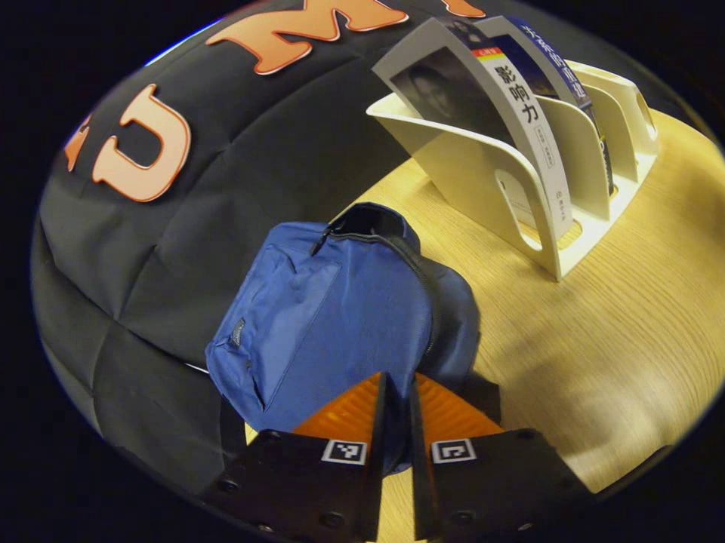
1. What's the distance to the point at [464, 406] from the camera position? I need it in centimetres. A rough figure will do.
Approximately 8 cm
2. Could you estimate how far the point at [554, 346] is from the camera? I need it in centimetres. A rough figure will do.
Approximately 16 cm
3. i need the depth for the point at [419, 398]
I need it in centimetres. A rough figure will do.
Approximately 10 cm
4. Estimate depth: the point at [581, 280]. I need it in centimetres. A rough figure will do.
Approximately 17 cm
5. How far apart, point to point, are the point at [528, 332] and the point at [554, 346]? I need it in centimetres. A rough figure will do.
Approximately 3 cm
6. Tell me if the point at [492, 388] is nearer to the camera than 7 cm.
No
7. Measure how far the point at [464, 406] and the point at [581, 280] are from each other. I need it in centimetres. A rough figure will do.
Approximately 20 cm
